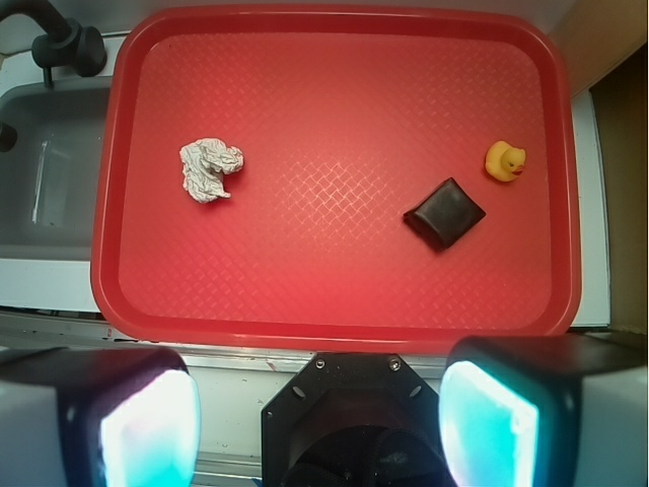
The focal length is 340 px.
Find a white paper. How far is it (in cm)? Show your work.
Pixel: (211, 169)
Edges: (209, 138), (215, 199)
Size in pixels = sqrt((215 - 209)**2 + (199 - 138)**2) = 61 px
True size ~ 5.1 cm
Distance from the camera = focal length * true size / size in pixels = 340 * 5.1 / 61 = 28.4 cm
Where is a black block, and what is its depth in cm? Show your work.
Pixel: (443, 213)
Edges: (420, 236), (467, 195)
Size in pixels = sqrt((467 - 420)**2 + (236 - 195)**2) = 62 px
True size ~ 5.1 cm
Distance from the camera = focal length * true size / size in pixels = 340 * 5.1 / 62 = 28.0 cm
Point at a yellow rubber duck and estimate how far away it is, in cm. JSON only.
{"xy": [506, 160], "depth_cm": 27.6}
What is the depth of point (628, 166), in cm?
27.1
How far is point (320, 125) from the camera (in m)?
0.298
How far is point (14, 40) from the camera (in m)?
0.321
